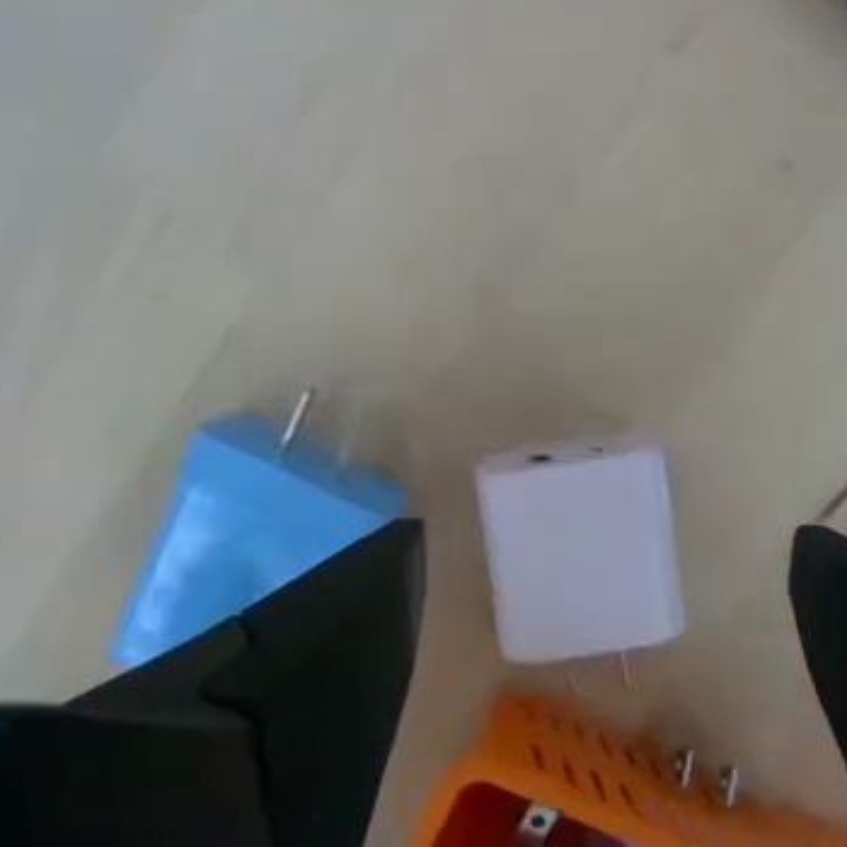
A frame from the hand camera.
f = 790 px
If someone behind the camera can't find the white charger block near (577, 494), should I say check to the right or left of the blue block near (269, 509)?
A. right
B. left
A.
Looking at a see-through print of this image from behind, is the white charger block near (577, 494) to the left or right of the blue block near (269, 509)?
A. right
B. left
B.
